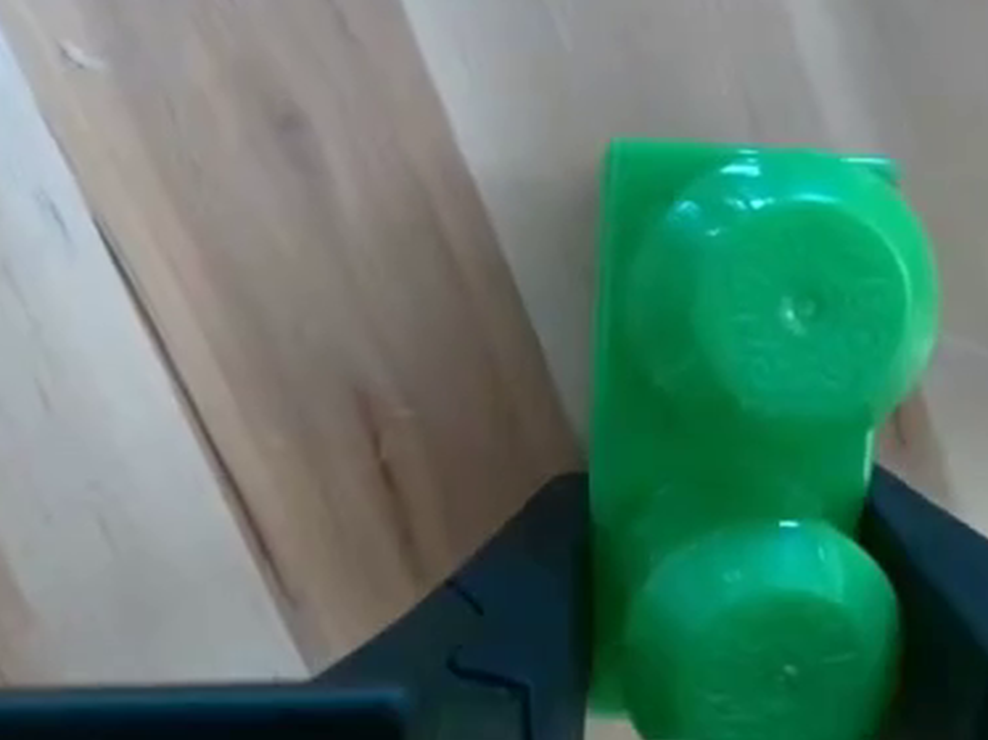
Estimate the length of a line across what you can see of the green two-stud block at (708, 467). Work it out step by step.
True span ≈ 2.9 cm
Opposite edges: (589, 462), (871, 474)
Span in pixels = √((871 − 589)² + (474 − 462)²) = 282 px
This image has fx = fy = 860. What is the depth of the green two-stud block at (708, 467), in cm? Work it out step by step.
Distance = focal length × true span / span in pixels = 860 × 2.9 / 282 = 8.8 cm
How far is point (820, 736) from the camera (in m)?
0.080
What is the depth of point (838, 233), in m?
0.079
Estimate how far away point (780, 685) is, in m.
0.079
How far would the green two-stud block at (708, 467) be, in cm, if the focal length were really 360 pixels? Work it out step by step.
Distance = focal length × true span / span in pixels = 360 × 2.9 / 282 = 3.7 cm
